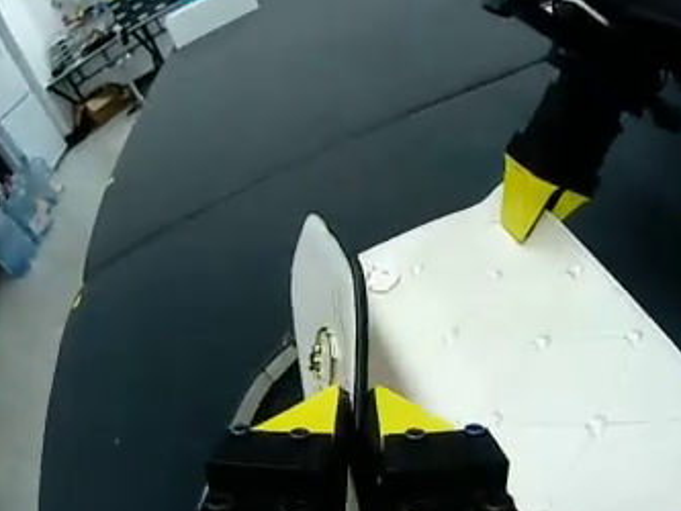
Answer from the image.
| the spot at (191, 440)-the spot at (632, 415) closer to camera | the spot at (632, 415) |
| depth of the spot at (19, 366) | 183.3 centimeters |
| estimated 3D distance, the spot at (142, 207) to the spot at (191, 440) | 34.9 centimeters |
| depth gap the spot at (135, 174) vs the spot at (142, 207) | 8.7 centimeters |
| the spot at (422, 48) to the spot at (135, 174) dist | 45.9 centimeters |
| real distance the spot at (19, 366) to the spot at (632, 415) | 259.0 centimeters |
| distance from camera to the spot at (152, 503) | 23.1 centimeters |
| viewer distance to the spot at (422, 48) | 54.3 centimeters |
